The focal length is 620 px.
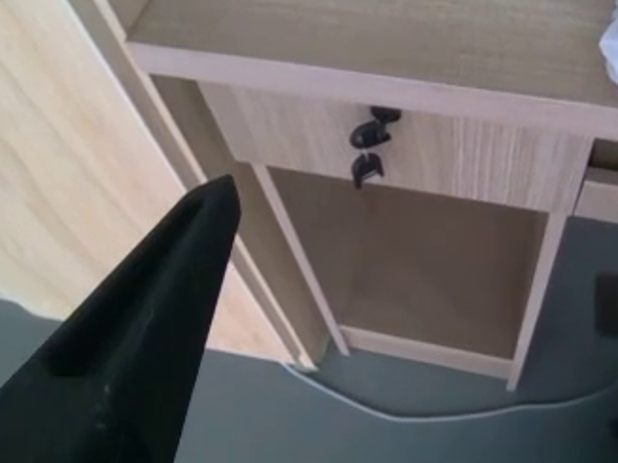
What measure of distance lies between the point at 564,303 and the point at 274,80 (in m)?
0.72

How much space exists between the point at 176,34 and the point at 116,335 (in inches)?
13.73

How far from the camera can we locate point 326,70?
1.241 ft

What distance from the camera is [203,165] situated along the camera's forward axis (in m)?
0.53

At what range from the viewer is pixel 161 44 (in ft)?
1.34

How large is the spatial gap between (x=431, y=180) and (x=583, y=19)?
156mm

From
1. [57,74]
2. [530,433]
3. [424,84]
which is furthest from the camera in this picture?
[530,433]

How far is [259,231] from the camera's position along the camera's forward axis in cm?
65.6

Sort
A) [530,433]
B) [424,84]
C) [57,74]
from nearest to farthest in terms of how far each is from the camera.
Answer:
[424,84], [57,74], [530,433]

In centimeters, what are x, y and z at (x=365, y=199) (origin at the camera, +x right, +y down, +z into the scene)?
(8.3, -4.5, 88.7)

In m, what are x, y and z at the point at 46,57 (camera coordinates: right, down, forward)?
(-0.167, -0.113, 0.433)

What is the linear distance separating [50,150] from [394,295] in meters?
0.50

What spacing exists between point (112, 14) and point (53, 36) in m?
0.04

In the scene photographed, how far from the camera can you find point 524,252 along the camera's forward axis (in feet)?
2.90

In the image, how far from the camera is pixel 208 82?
42.5 centimetres

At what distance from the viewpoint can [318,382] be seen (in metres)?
0.96

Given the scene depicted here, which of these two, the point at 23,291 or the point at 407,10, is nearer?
the point at 407,10

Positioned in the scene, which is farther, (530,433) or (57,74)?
(530,433)

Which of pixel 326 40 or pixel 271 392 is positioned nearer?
pixel 326 40

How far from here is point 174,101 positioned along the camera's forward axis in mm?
474

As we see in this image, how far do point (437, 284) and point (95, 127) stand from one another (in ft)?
1.76

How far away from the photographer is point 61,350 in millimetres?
91

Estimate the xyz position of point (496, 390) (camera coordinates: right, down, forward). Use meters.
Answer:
(0.278, 0.238, 0.900)
